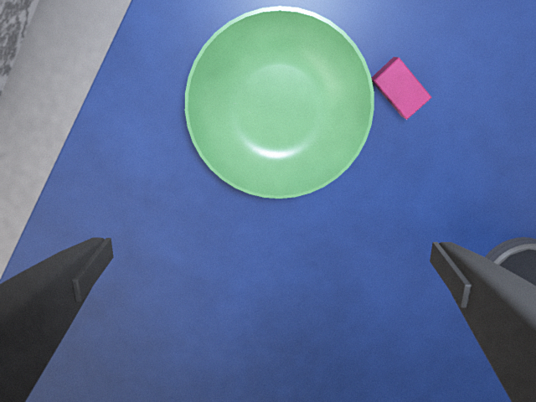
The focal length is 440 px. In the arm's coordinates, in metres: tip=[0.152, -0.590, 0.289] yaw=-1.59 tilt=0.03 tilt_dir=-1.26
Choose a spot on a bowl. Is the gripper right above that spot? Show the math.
Bowl: pixel (279, 102)
Spot straight below the gripper: (264, 107)
Error right in the picture ≈ 0.015 m
Error up in the picture ≈ 0.005 m
Picture right, in the arm's axes = (cos(yaw), sin(yaw)) = (cos(-1.59), sin(-1.59)) = (-0.019, -1.000)
Picture up, in the arm's axes = (-sin(yaw), cos(yaw)) = (1.000, -0.019)
Move = error right × picture right + error up × picture up = 0.015 × (-0.019, -1.000) + 0.005 × (1.000, -0.019) = (0.005, -0.015) m
New position = tip + move = (0.152, -0.590) + (0.005, -0.015) = (0.157, -0.605) m
Distance to move = √(0.005² + (-0.015)²) = 0.016 m
Lined up (within 0.02 m)? 0.016 < 0.02, so yes
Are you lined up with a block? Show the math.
Block: pixel (400, 87)
Spot straight below the gripper: (264, 107)
Error right in the picture ≈ 0.130 m
Error up in the picture ≈ 0.021 m
Picture right, in the arm's axes = (cos(yaw), sin(yaw)) = (cos(-1.59), sin(-1.59)) = (-0.019, -1.000)
Picture up, in the arm's axes = (-sin(yaw), cos(yaw)) = (1.000, -0.019)
Move = error right × picture right + error up × picture up = 0.130 × (-0.019, -1.000) + 0.021 × (1.000, -0.019) = (0.019, -0.130) m
New position = tip + move = (0.152, -0.590) + (0.019, -0.130) = (0.171, -0.720) m
Distance to move = √(0.019² + (-0.130)²) = 0.131 m
Lined up (within 0.02 m)? 0.131 ≥ 0.02, so no
